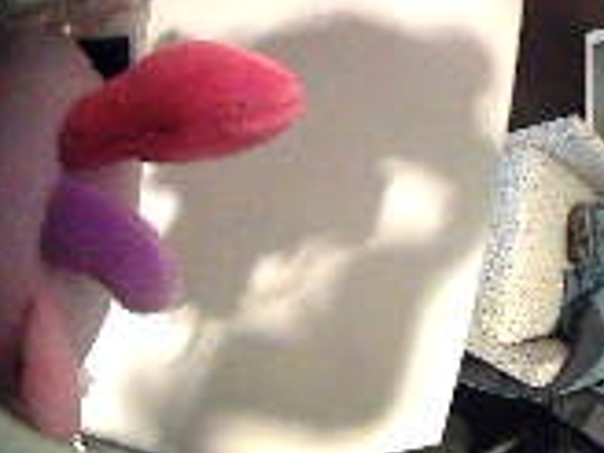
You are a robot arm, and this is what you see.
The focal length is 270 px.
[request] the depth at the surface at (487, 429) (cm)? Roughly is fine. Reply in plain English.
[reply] Roughly 108 cm from the viewpoint.
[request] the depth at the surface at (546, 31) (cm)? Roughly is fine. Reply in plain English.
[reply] Roughly 126 cm from the viewpoint.
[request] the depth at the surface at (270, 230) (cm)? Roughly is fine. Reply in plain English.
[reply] Roughly 22 cm from the viewpoint.
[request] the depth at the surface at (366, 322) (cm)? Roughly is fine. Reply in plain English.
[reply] Roughly 23 cm from the viewpoint.
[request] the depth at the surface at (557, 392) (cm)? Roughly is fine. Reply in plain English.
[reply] Roughly 46 cm from the viewpoint.
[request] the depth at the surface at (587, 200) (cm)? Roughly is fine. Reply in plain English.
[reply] Roughly 67 cm from the viewpoint.
